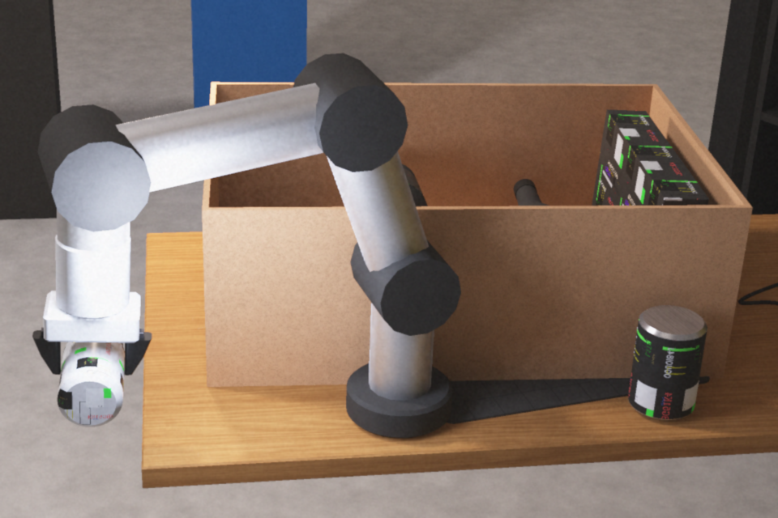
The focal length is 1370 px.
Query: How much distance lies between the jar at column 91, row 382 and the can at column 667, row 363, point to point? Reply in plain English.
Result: The distance is about 0.61 meters.
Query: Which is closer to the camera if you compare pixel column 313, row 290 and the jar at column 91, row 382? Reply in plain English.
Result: The jar at column 91, row 382, it seems.
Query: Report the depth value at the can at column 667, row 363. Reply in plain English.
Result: Close to 1.48 meters.
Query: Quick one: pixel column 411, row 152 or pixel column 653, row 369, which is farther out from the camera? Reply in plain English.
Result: Pixel column 411, row 152 is the more distant one.
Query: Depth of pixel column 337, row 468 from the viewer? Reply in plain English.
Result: Depth: 1.44 meters.
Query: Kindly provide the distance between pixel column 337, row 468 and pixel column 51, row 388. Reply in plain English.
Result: 1.52 meters or so.
